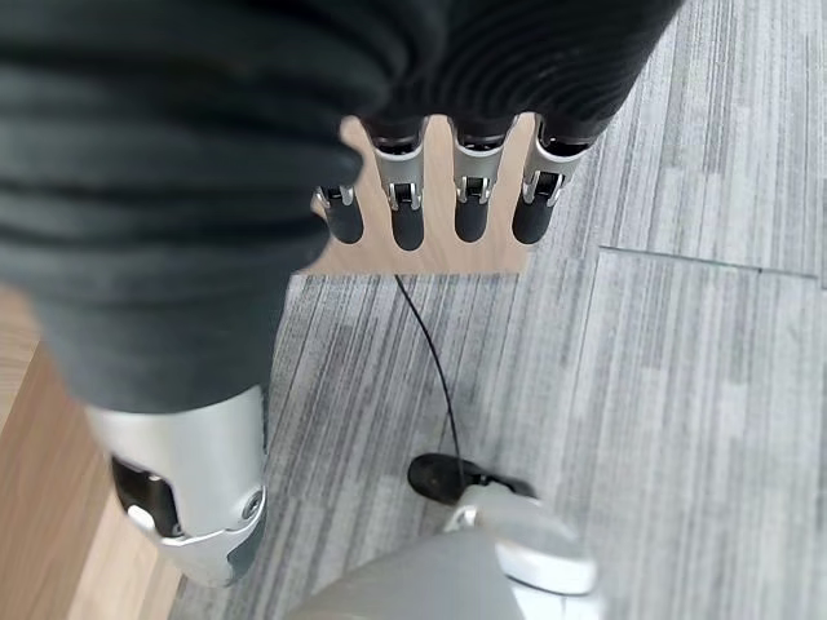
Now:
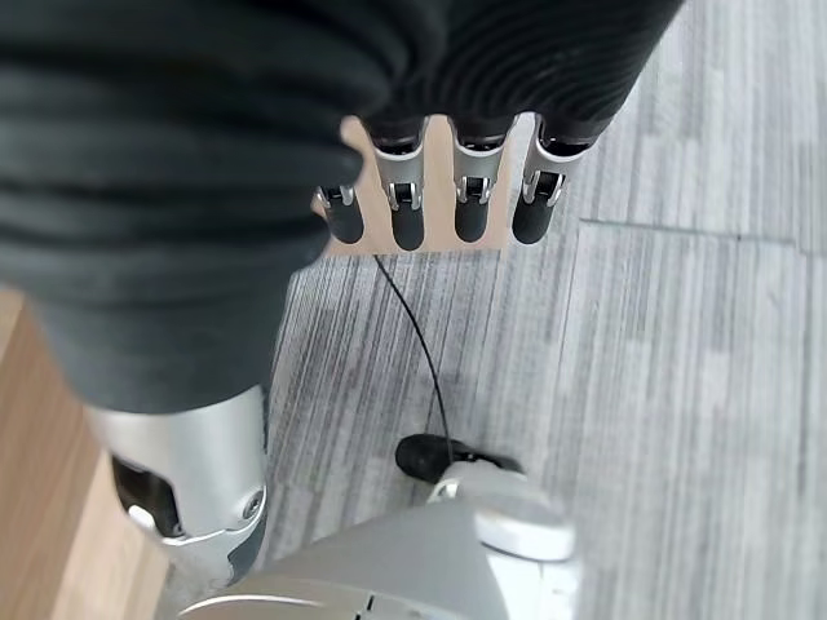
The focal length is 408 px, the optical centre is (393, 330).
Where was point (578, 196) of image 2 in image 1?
[598, 225]
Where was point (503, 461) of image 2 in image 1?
[516, 485]
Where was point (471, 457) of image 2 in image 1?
[483, 479]
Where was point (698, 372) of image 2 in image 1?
[716, 403]
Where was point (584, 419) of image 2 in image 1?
[600, 445]
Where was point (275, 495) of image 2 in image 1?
[288, 509]
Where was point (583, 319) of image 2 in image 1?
[600, 345]
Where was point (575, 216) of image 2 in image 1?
[595, 243]
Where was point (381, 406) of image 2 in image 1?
[396, 423]
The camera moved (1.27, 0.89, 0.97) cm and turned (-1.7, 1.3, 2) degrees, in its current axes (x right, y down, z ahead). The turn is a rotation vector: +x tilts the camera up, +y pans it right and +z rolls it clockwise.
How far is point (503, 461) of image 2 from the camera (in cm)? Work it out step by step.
In image 1: (516, 485)
Lens distortion: small
Corrected for the turn = (516, 485) rotated by (1.7, -1.3, -2) degrees = (510, 466)
Disparity in x = 510 - 503 = 7 px, too small to triangulate
Depth ≈ 58.3 cm
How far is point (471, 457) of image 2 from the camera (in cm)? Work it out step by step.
In image 1: (483, 479)
Lens distortion: small
Corrected for the turn = (483, 479) rotated by (1.7, -1.3, -2) degrees = (477, 462)
Disparity in x = 477 - 471 = 6 px, too small to triangulate
Depth ≈ 57.2 cm
